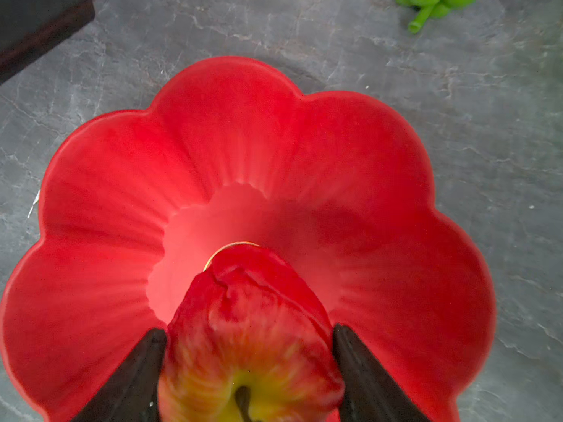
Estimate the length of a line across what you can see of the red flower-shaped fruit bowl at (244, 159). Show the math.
True span ≈ 22.8 cm
Opposite edges: (39, 240), (471, 240)
Span in the image = 471 - 39 = 432 px
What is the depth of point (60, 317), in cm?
15.1
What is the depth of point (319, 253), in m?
0.181
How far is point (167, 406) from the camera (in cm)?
7.8
